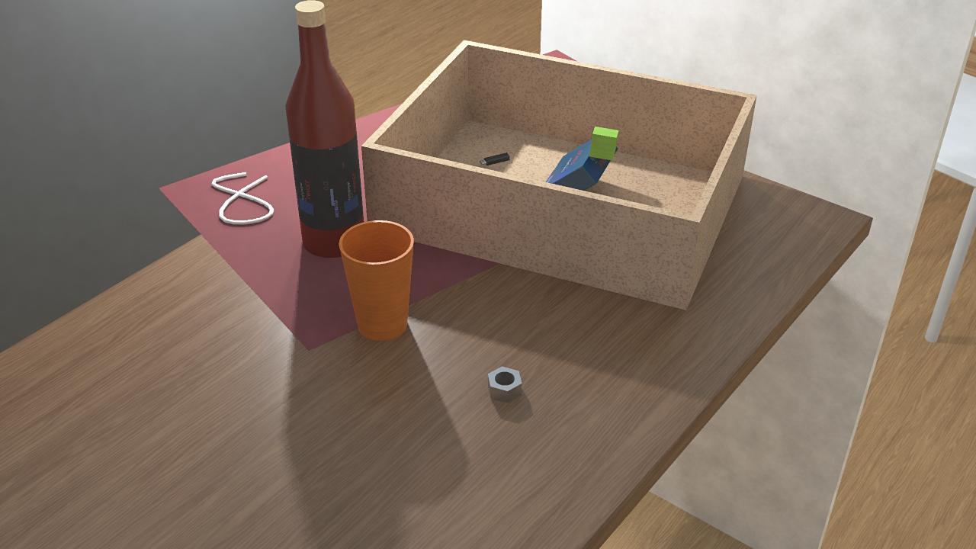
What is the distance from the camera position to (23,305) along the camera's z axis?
159.0 cm

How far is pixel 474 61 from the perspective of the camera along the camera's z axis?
148.4 cm

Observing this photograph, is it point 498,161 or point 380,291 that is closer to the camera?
point 380,291

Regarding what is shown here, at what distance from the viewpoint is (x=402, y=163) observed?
1.256 meters

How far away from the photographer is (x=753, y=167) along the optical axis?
1.667 meters

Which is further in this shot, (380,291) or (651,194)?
(651,194)

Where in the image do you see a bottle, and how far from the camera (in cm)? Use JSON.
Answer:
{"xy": [322, 140], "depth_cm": 119.5}

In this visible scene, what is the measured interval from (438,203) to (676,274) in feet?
0.941

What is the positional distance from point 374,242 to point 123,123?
24.98 inches

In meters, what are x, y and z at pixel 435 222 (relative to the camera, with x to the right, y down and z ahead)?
(-0.062, -0.062, 1.288)

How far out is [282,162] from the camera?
146.0 centimetres

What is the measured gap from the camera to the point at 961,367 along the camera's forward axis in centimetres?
250.8

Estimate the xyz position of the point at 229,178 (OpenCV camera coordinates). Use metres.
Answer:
(-0.339, -0.125, 1.427)

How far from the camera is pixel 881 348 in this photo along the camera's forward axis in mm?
2559

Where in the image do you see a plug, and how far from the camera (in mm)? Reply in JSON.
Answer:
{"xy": [496, 158], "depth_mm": 1450}

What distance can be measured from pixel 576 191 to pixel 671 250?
4.75 inches

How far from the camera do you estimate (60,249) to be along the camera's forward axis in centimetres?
160.5

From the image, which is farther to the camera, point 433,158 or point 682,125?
point 682,125

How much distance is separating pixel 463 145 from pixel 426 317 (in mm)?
364
